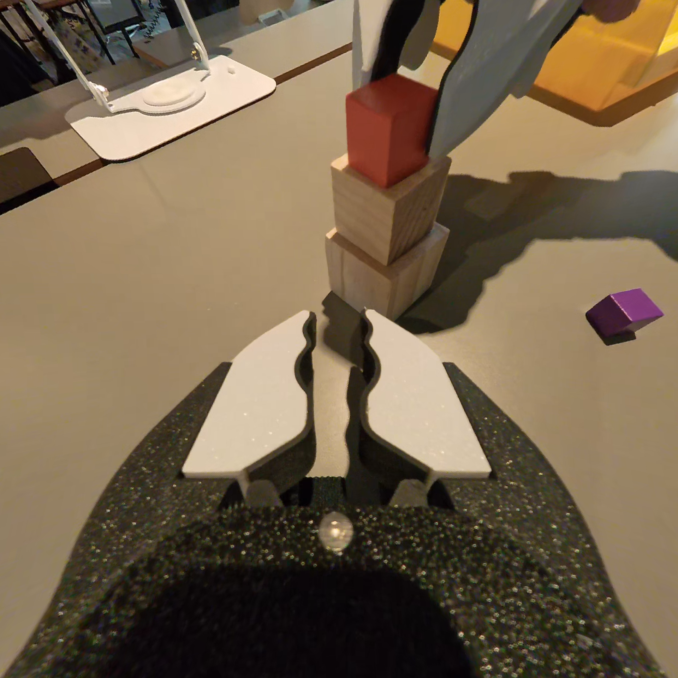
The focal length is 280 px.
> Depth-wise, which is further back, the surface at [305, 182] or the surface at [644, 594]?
the surface at [305, 182]
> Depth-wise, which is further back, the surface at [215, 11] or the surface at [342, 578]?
the surface at [215, 11]
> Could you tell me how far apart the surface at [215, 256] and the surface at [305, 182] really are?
11.2 cm
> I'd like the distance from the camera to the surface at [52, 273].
22.8 cm
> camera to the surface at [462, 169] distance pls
26.2 cm
